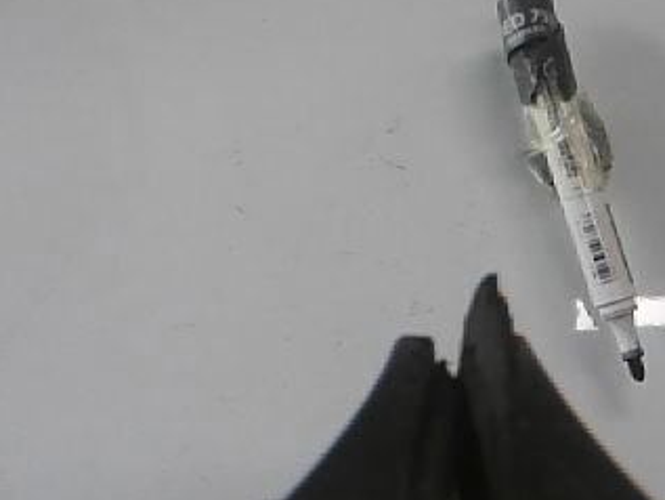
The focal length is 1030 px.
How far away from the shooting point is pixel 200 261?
37.1cm

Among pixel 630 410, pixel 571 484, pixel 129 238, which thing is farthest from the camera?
pixel 129 238

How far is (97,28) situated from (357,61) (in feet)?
0.318

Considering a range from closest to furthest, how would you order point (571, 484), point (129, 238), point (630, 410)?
point (571, 484), point (630, 410), point (129, 238)

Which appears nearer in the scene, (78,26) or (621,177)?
(621,177)

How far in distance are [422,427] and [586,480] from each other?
20 millimetres

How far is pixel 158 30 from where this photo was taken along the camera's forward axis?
385mm

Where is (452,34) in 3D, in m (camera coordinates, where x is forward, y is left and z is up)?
(0.368, -0.043, 0.078)

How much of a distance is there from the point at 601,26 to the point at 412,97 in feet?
0.241

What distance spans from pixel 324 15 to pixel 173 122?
67 millimetres

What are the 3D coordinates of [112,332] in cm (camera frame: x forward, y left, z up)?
(37.2, 7.5, -2.8)

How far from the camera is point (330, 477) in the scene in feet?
0.299

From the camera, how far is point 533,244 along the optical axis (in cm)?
35.4

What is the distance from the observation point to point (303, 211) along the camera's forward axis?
368mm

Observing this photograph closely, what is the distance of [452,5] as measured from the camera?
369mm

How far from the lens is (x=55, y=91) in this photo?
0.388 meters

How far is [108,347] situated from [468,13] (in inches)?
6.81

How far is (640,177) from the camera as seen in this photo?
0.351 m

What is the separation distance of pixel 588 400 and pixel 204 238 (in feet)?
0.474

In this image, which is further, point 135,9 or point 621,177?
point 135,9

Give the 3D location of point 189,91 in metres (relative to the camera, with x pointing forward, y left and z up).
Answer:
(0.380, 0.051, 0.058)

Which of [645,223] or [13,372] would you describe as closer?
[645,223]

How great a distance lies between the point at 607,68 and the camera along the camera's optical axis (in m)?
0.358
